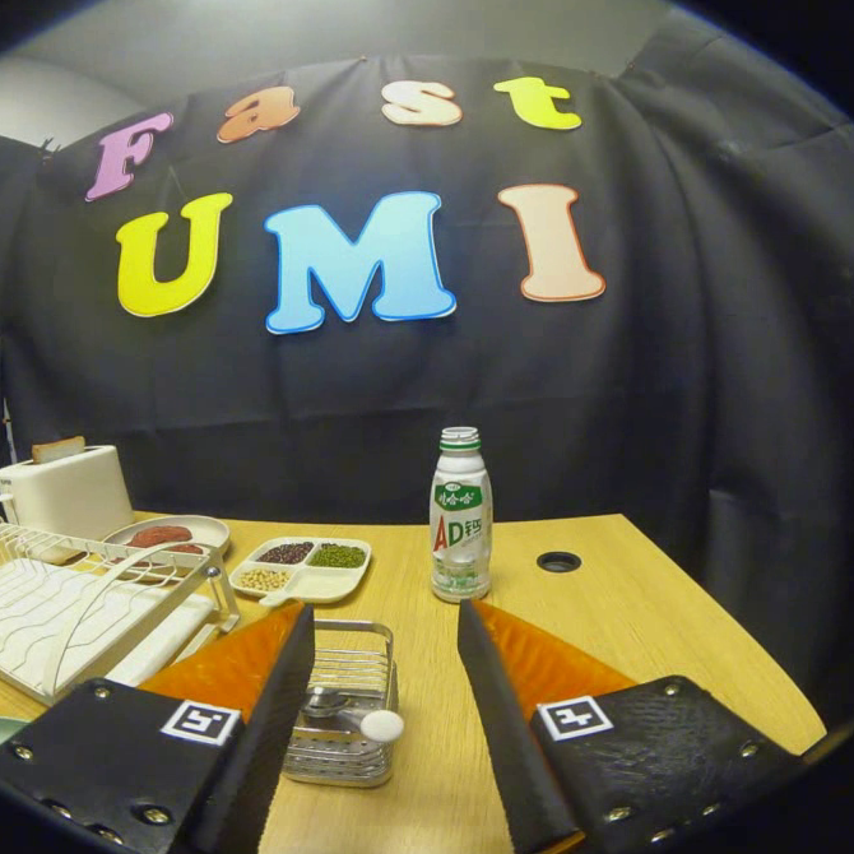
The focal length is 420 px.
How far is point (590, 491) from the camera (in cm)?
70.4
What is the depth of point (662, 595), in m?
0.344
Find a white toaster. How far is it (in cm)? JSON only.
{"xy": [65, 496], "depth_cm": 46.3}
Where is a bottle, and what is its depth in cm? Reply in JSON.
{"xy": [462, 490], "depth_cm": 37.1}
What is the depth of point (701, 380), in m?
0.615
